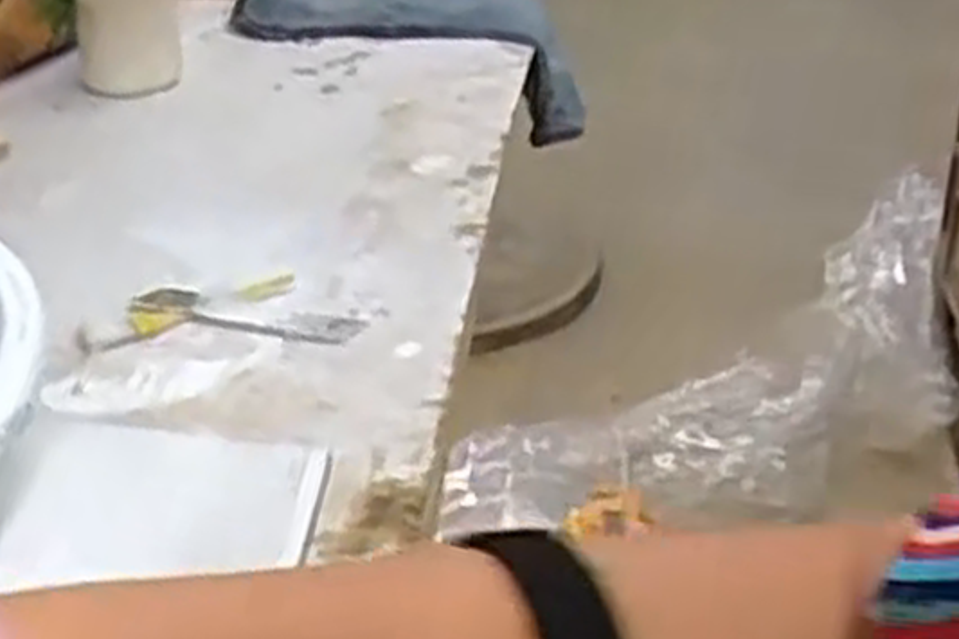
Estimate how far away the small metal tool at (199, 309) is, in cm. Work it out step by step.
Opposite edges: (78, 331), (367, 323)
Physical span across the line of sight: about 12.9 cm
Apparent span = sqrt((367 - 78)^2 + (331 - 323)^2) = 289 px
Focal length: about 1440 px
Distance from the camera = focal length * physical span / apparent span = 1440 * 12.9 / 289 = 64.3 cm
